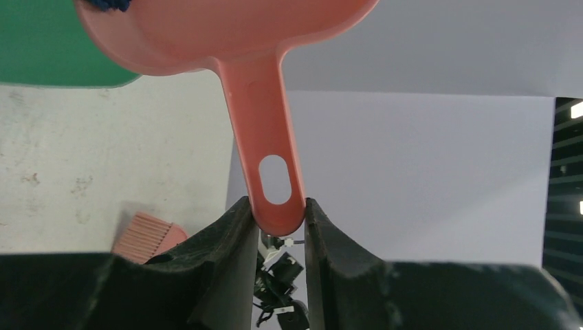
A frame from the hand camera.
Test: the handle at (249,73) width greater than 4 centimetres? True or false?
False
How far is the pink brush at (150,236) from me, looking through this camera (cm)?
Around 50.8 centimetres
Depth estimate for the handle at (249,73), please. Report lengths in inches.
Around 4.8 inches
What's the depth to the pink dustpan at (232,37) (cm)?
Around 13.7 centimetres
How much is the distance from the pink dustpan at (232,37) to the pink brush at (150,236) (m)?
Around 0.462 metres
